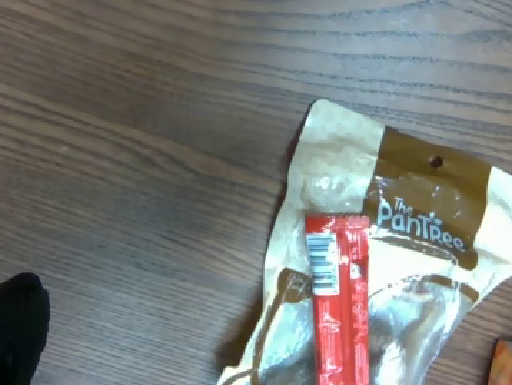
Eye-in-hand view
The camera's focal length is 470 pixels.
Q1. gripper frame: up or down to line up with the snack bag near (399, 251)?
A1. down

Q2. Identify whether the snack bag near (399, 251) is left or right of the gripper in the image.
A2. right

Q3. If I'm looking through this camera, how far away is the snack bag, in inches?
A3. 9.7

